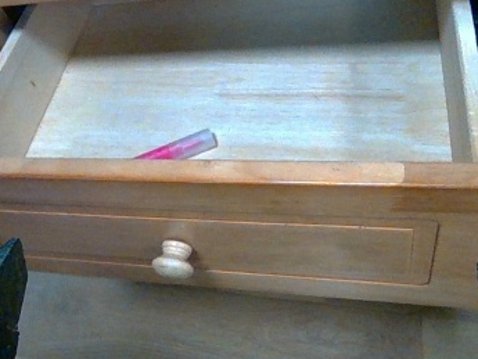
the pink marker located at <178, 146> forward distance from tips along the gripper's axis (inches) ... 11.5
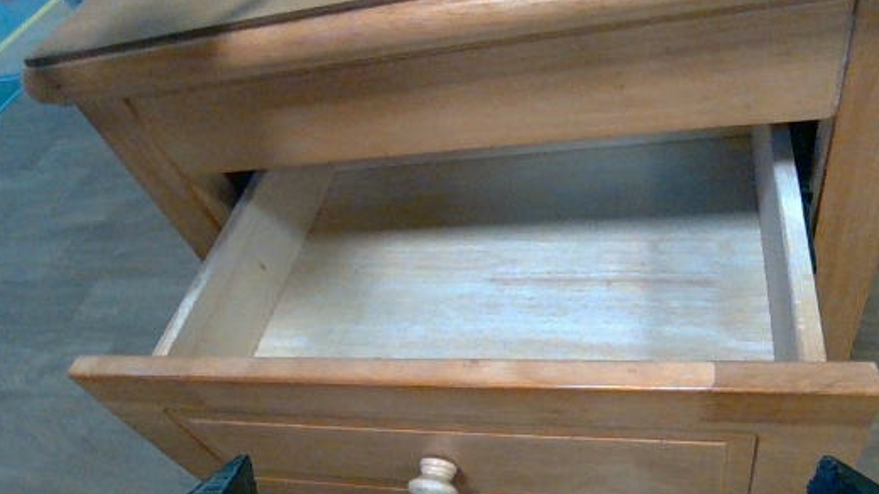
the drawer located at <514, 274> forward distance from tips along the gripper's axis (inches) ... 13.4
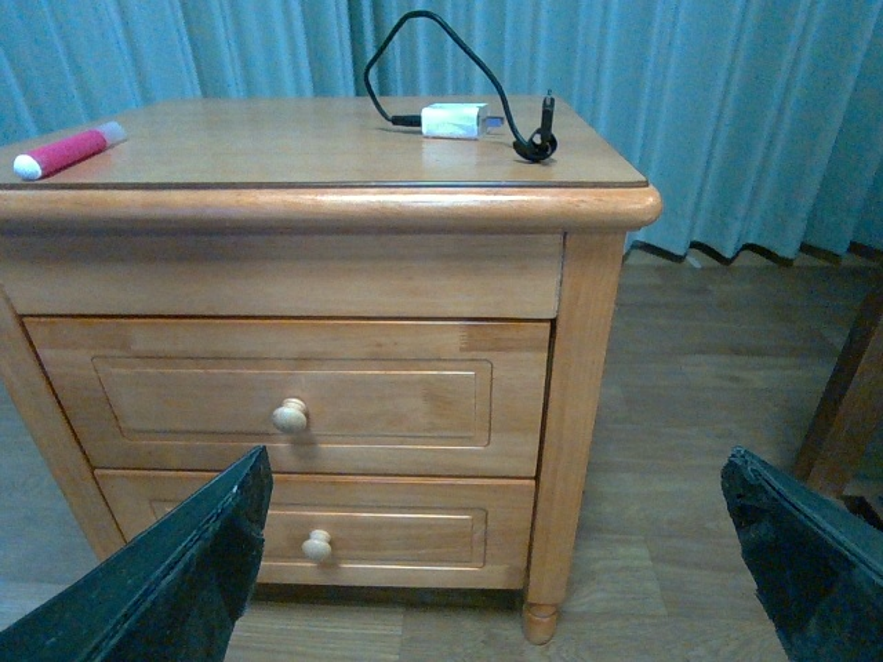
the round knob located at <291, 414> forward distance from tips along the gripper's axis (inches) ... 9.7
